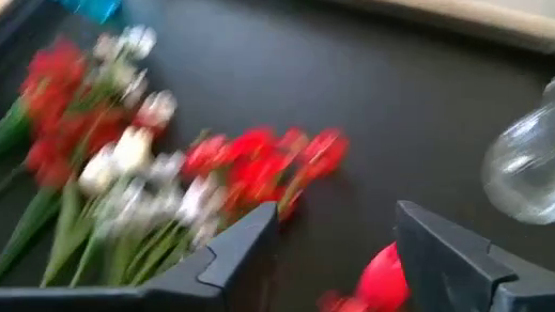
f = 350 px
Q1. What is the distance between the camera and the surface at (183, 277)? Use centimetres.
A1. 6.2 cm.

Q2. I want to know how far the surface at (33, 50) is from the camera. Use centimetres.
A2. 56.9 cm.

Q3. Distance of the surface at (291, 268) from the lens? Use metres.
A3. 0.304 m.

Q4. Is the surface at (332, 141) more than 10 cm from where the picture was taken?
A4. Yes.

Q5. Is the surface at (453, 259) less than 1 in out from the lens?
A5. No.

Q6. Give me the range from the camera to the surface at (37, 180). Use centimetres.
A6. 44.8 cm.

